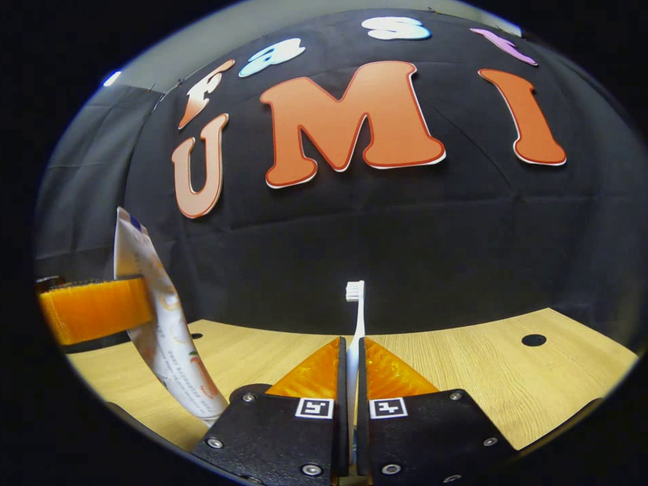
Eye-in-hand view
The range from the camera to the spot at x=359, y=157 is 36.3 centimetres.
The spot at x=263, y=233 and the spot at x=382, y=383 are 42.4 centimetres apart.
Relative to the camera, the spot at x=357, y=249 sits at a depth of 40.2 centimetres.
In camera coordinates, the spot at x=263, y=233 has a depth of 46.2 centimetres.
